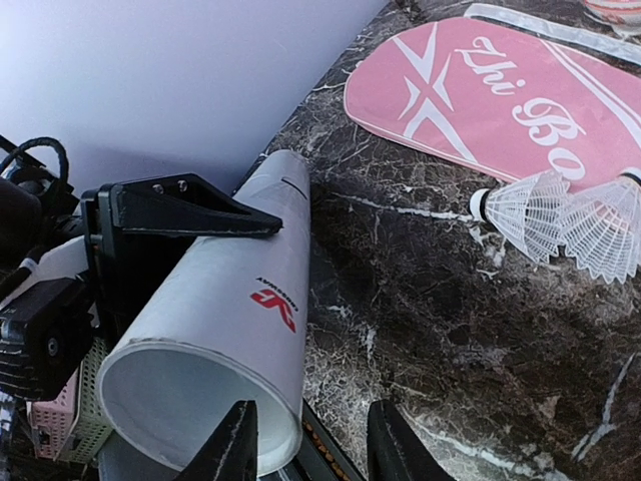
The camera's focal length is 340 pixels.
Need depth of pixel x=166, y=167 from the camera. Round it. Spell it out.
fifty-eight centimetres

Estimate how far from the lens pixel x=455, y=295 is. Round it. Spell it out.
twenty-four centimetres

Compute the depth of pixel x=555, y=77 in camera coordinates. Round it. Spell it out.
twenty-five centimetres

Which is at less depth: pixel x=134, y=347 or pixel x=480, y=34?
pixel x=134, y=347

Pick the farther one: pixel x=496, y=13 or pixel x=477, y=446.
pixel x=496, y=13

